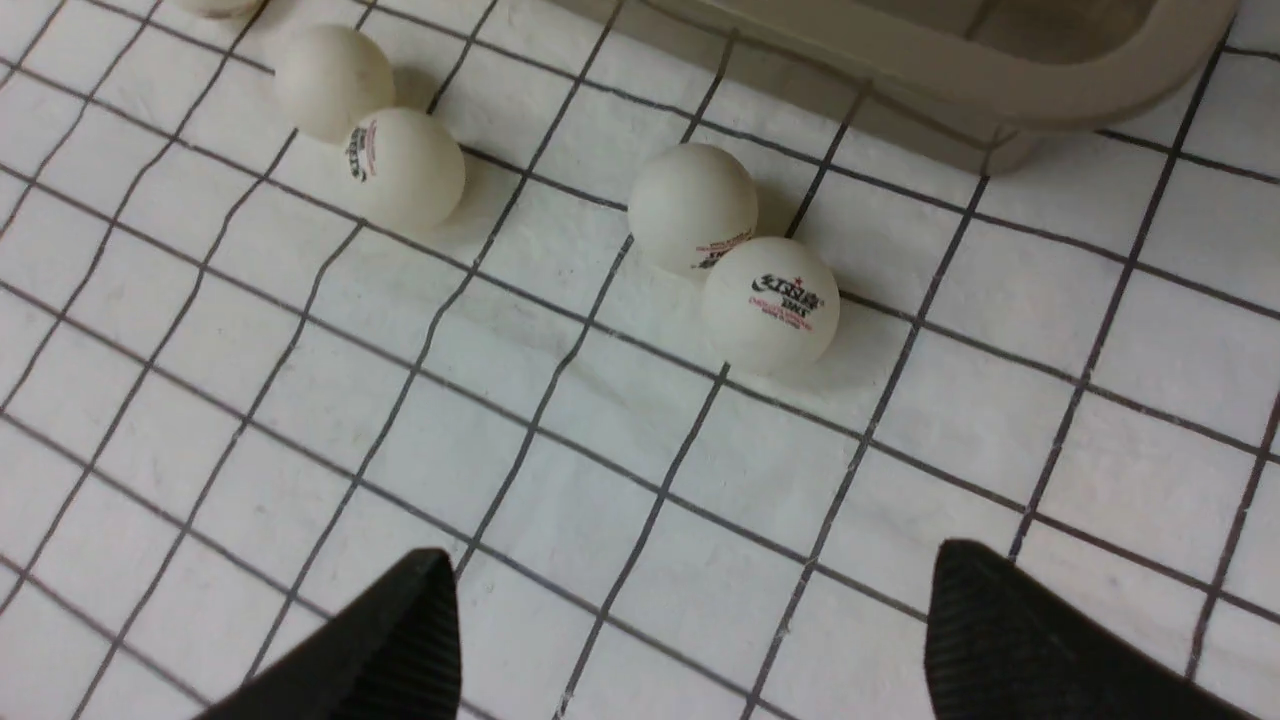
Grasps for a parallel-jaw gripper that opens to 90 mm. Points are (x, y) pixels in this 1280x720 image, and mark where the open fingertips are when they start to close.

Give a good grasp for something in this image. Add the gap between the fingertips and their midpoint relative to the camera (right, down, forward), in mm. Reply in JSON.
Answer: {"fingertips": [[353, 247], [488, 131]], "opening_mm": 61, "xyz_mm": [-82, -64, 313]}

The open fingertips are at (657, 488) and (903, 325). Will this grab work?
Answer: No

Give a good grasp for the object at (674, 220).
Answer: [[660, 326], [806, 223]]

